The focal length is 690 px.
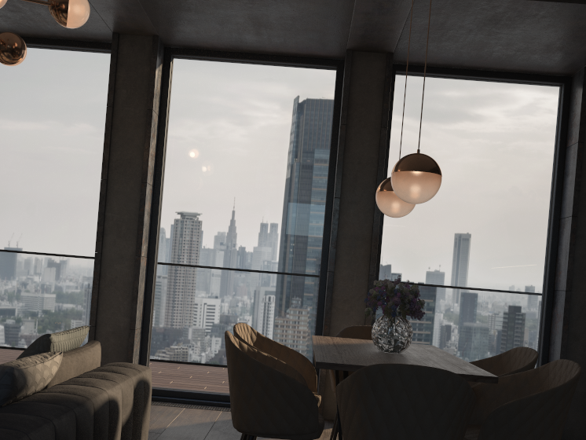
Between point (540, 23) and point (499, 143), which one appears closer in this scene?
point (540, 23)

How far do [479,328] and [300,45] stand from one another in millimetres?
2777

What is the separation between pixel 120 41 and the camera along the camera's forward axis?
19.2 ft

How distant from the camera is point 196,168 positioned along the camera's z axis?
19.7 feet

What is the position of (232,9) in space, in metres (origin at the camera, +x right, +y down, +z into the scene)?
(-0.44, -1.50, 5.14)

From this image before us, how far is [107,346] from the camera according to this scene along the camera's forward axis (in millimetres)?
5614

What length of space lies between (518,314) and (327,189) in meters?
1.93

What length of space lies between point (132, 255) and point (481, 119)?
10.3 feet

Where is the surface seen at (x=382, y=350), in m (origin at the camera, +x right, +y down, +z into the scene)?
(0.47, 0.68, 3.56)

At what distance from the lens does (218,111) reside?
605 cm

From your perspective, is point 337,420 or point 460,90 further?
point 460,90

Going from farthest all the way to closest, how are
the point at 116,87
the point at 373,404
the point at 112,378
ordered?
the point at 116,87
the point at 112,378
the point at 373,404

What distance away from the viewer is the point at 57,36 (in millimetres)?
6036

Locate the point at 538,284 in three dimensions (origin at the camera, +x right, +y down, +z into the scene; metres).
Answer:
(2.08, 0.55, 5.87)

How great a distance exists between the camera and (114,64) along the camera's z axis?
5792 millimetres

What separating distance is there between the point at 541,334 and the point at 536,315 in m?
0.16

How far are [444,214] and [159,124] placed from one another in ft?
8.37

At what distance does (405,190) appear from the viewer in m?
3.26

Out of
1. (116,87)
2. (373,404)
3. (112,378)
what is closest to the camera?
(373,404)

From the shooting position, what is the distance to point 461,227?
5.93m

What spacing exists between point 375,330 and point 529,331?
2.79 metres

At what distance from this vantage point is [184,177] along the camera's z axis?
6003 millimetres
